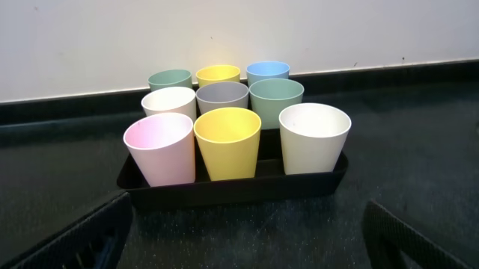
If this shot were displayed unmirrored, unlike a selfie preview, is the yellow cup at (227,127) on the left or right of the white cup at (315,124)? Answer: left
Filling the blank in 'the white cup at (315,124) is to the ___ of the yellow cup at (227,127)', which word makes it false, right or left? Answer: left
